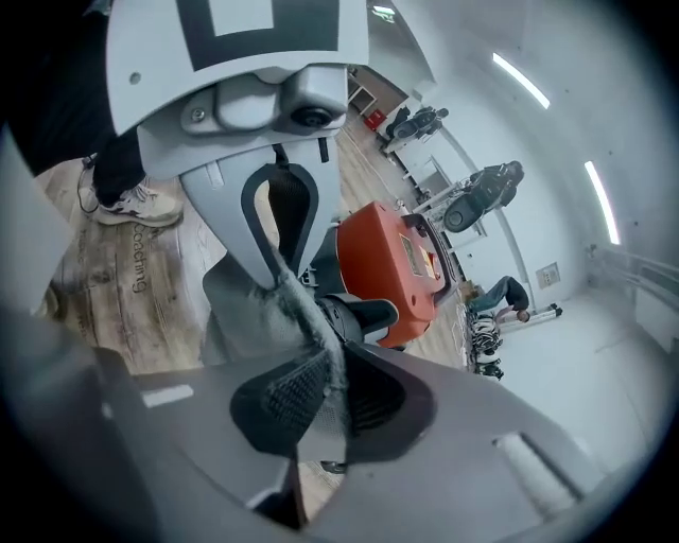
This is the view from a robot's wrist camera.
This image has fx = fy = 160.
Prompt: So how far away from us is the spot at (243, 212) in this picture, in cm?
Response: The camera is 8.1 cm from the spot at (243, 212).

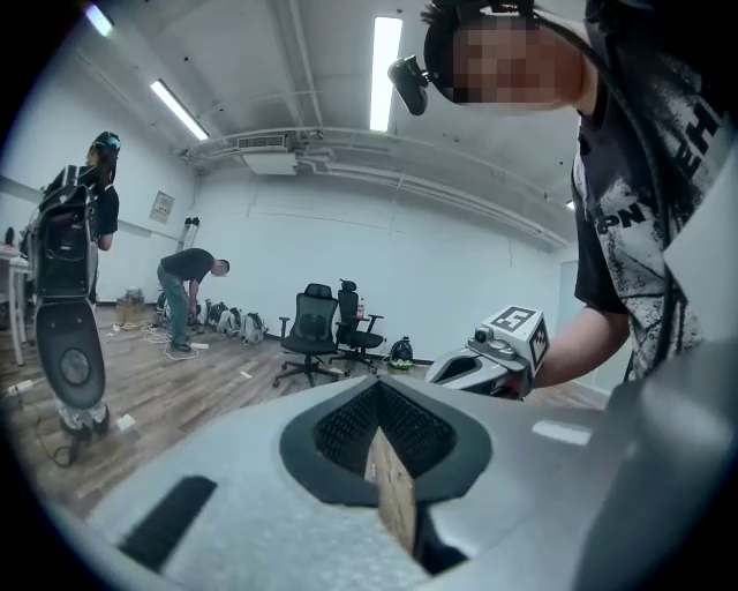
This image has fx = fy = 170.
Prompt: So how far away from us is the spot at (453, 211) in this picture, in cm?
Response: The camera is 304.7 cm from the spot at (453, 211).

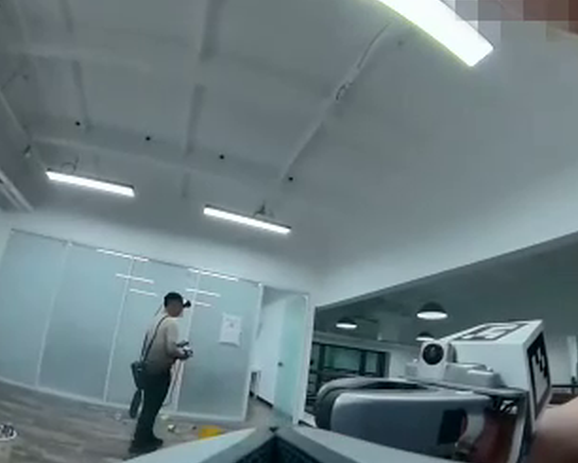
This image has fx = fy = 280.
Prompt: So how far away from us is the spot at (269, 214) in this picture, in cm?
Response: The camera is 509.2 cm from the spot at (269, 214).

